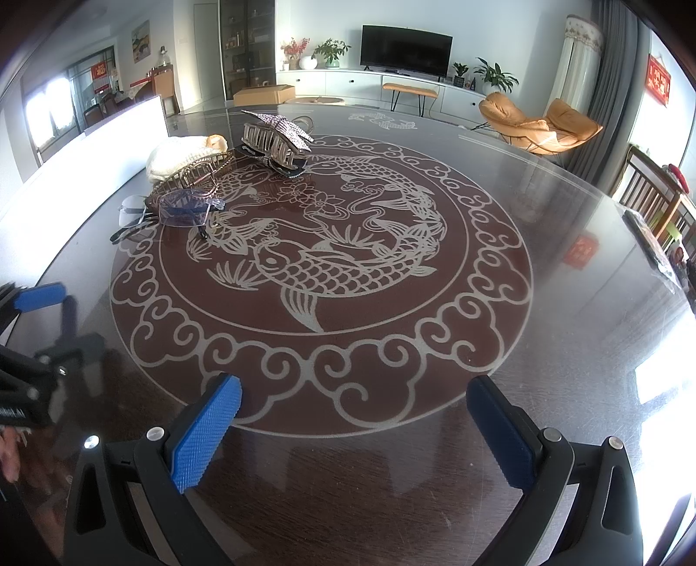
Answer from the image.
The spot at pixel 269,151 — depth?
9.0 in
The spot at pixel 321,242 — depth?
7.3 in
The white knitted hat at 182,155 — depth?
9.4 in
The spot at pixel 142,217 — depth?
7.9 in
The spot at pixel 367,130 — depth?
13.8 in
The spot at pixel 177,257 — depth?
6.7 in
